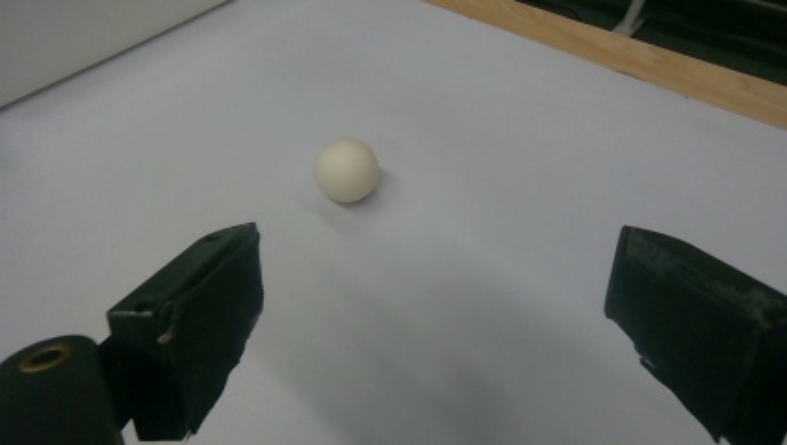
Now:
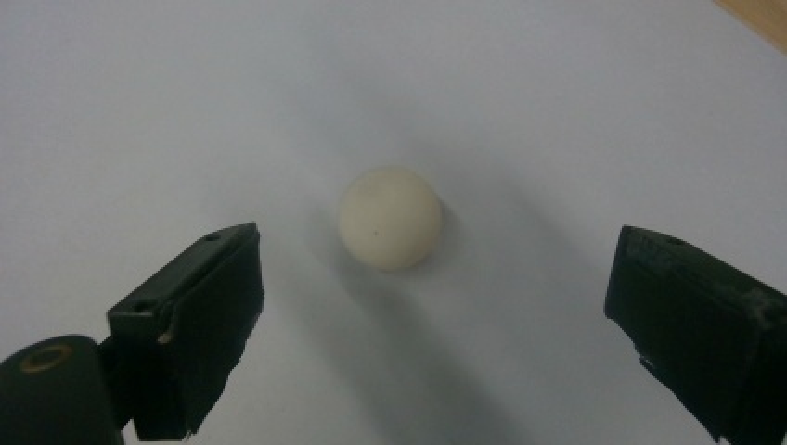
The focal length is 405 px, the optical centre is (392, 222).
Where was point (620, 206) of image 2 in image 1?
[500, 154]
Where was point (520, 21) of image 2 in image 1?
[418, 72]
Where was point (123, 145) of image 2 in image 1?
[174, 173]
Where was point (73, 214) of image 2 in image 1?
[145, 214]
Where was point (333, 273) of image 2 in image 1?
[318, 218]
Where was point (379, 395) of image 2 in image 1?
[358, 280]
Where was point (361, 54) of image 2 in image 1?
[319, 104]
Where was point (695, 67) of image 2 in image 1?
[533, 77]
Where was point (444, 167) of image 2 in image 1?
[381, 152]
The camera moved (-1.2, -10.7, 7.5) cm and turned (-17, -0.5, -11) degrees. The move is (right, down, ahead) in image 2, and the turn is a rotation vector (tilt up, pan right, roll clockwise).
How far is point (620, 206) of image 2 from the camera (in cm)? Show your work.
In image 1: (500, 154)
Lens distortion: small
With the camera's turn undone = (500, 154) rotated by (17, 0.5, 11) degrees = (538, 46)
Parallax in y = 46 - 206 = -160 px
Pixels from centre = 46 - 222 = -176 px
Depth = (focal length × move down - pixels from centre × move ahead) / parallax = (405 × (-10.7) - (-176) × 7.5) / (-160) = (-4333.5 - (-1320)) / (-160) = -3013.5 / (-160) = 18.8 cm
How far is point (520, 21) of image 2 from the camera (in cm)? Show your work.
In image 1: (418, 72)
Lens distortion: small
With the camera's turn undone = (418, 72) rotated by (17, 0.5, 11) degrees = (473, -76)
Parallax in y = -76 - 21 = -97 px
Pixels from centre = -76 - 222 = -298 px
Depth = (focal length × move down - pixels from centre × move ahead) / parallax = (405 × (-10.7) - (-298) × 7.5) / (-97) = (-4333.5 - (-2235)) / (-97) = -2098.5 / (-97) = 21.6 cm
